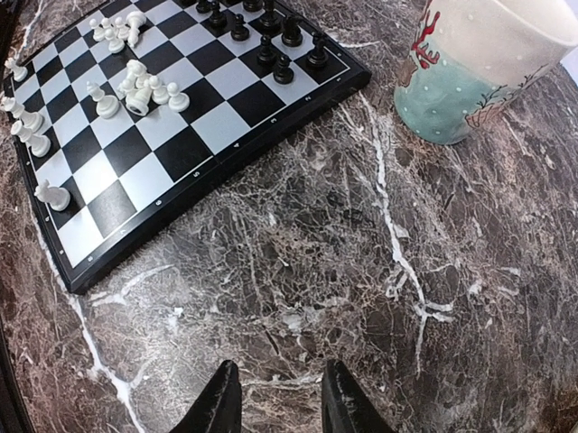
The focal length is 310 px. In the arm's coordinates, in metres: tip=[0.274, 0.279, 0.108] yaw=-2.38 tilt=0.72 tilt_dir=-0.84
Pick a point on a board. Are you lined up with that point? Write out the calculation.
Board: at (133, 170)
Where the gripper would land if it went straight down: (278, 339)
Gap right in the image ≈ -0.102 m
Gap up in the image ≈ 0.110 m
Image right, in the arm's axes = (cos(yaw), sin(yaw)) = (cos(-2.38), sin(-2.38)) = (-0.724, -0.690)
Image up, in the arm's axes = (-sin(yaw), cos(yaw)) = (0.690, -0.724)
Move = gap right * image right + gap up * image up = -0.102 * (-0.724, -0.690) + 0.110 * (0.690, -0.724) = (0.150, -0.009) m
New position = tip + move = (0.274, 0.279) + (0.150, -0.009) = (0.424, 0.270) m
Length of the move = sqrt(0.150^2 + (-0.009)^2) = 0.150 m
Lined up (within 0.02 m)? 0.150 >= 0.02, so no
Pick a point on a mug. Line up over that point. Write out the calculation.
Mug: at (479, 51)
Where the gripper would land if it went straight down: (278, 339)
Gap right in the image ≈ 0.103 m
Gap up in the image ≈ 0.140 m
Image right, in the arm's axes = (cos(yaw), sin(yaw)) = (cos(-2.38), sin(-2.38)) = (-0.724, -0.690)
Image up, in the arm's axes = (-sin(yaw), cos(yaw)) = (0.690, -0.724)
Move = gap right * image right + gap up * image up = 0.103 * (-0.724, -0.690) + 0.140 * (0.690, -0.724) = (0.022, -0.172) m
New position = tip + move = (0.274, 0.279) + (0.022, -0.172) = (0.296, 0.107) m
Length of the move = sqrt(0.022^2 + (-0.172)^2) = 0.173 m
Lined up before moving (within 0.02 m)? 0.173 >= 0.02, so no
